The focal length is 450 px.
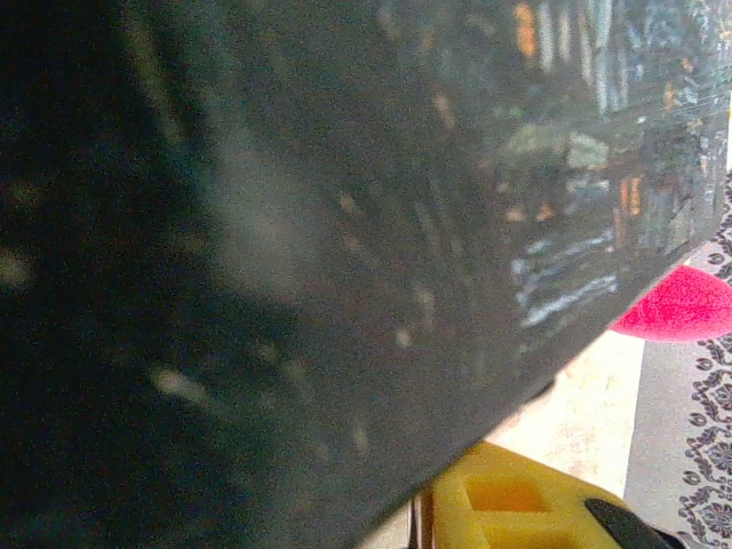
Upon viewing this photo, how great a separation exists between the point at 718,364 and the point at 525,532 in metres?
0.55

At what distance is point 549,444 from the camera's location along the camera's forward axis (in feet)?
0.91

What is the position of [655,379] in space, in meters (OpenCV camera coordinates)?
(0.336, 0.114, 0.503)

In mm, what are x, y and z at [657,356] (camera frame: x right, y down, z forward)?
(341, 89, 509)

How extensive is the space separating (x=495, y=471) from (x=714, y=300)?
7.58 inches

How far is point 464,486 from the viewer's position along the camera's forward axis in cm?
6.9

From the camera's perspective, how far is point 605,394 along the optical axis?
36.0 centimetres

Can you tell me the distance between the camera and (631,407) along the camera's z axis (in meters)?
0.43

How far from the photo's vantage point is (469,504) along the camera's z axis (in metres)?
0.06

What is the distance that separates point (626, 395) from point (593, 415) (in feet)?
0.33

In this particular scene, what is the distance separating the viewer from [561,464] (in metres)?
0.29

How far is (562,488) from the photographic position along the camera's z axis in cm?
6.4

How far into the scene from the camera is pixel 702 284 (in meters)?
0.21

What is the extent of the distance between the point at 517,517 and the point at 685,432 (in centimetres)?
54.5

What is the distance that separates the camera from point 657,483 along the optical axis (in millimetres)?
476

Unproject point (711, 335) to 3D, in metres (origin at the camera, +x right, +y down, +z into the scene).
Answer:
(0.162, 0.026, 0.204)
